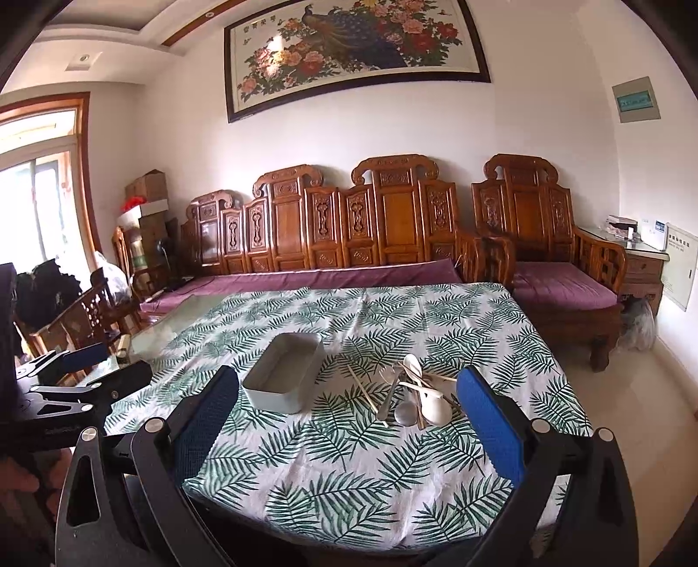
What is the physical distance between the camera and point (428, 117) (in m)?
1.305

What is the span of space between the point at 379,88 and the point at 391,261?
1111mm

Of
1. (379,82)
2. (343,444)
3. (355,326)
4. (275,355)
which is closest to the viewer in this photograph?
(343,444)

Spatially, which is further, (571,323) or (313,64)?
(313,64)

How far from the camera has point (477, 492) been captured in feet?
0.852

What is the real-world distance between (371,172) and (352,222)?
1.074 feet

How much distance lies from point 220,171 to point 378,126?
1192mm

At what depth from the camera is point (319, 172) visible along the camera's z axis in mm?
1554

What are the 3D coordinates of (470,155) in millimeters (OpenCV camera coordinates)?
(737, -833, 1329)

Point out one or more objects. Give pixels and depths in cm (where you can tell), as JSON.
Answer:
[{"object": "side cabinet", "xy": [641, 266]}, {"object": "empty grey metal box", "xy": [282, 377], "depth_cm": 56.1}, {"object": "carved wooden sofa", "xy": [340, 227], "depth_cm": 159.8}, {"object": "leaf-print tablecloth", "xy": [349, 462], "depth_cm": 35.1}]

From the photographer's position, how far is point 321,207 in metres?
1.605

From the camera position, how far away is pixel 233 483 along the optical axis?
31.4cm

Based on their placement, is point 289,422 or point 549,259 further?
point 549,259

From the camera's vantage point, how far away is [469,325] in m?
0.654

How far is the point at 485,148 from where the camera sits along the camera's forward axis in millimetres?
1287

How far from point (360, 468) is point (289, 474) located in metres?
0.109

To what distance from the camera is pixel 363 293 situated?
36.49 inches

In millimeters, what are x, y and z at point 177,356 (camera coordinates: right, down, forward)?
(-508, 186, 671)
